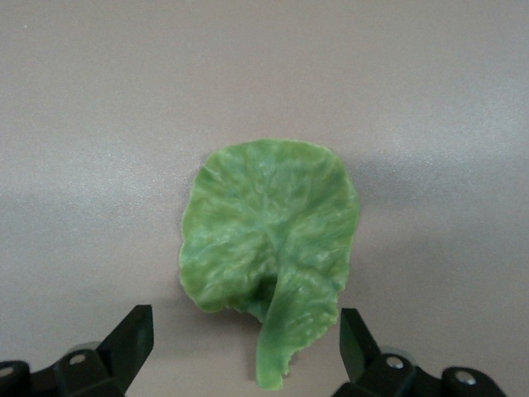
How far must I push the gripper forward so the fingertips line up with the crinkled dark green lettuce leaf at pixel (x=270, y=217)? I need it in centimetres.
3.2 cm.

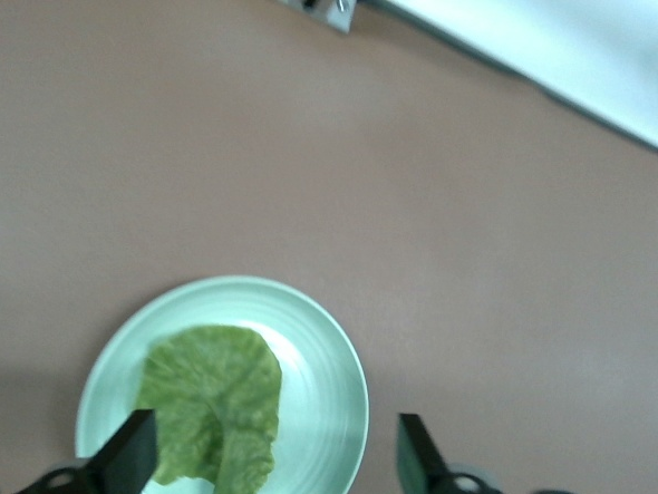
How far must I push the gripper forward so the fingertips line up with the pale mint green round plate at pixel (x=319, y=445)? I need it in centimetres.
15.4 cm.

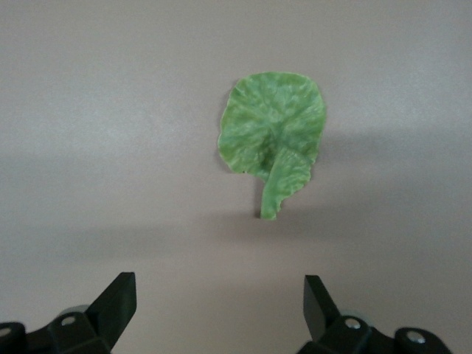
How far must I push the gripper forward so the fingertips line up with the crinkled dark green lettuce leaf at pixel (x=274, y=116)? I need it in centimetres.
13.6 cm.

